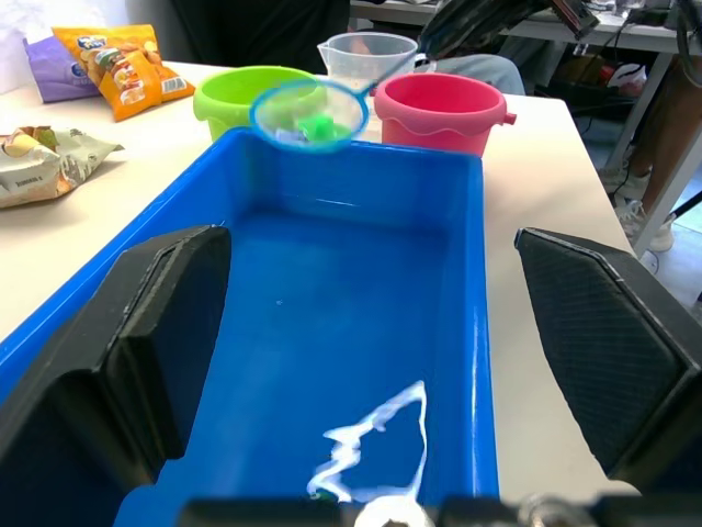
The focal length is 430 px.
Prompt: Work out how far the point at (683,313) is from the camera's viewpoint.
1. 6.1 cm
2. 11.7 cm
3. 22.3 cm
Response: 1

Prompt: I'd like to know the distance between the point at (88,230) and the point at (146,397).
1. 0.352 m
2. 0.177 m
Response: 1

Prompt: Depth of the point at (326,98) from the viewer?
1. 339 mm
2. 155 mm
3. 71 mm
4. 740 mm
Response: 1

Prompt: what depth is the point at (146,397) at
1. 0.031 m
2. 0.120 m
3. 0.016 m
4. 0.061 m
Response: 4

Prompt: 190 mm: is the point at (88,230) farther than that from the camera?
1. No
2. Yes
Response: 2

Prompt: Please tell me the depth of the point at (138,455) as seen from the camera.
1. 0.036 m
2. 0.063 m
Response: 2

